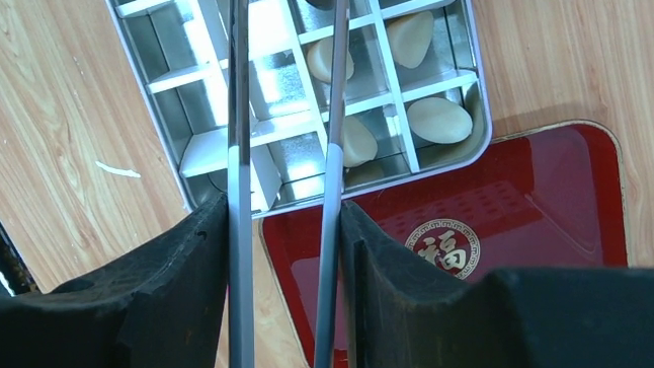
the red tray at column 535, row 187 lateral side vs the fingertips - right
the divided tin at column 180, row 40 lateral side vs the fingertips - left
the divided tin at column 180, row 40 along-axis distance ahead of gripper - 6.2 inches
